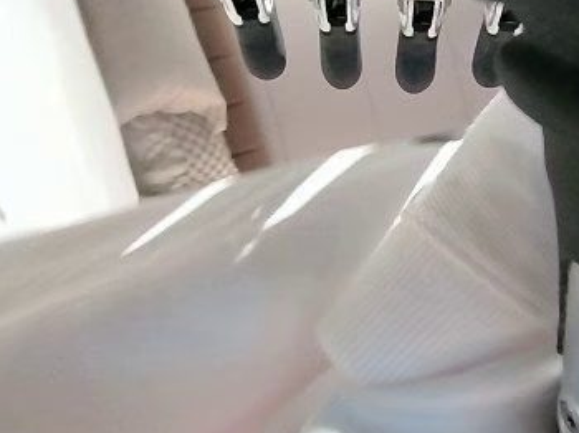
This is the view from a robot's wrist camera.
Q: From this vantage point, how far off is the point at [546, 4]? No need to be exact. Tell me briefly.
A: It's about 6cm away.
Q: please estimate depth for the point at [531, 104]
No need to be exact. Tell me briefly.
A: Roughly 7cm.
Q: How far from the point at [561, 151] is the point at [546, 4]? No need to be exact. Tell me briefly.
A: 2cm
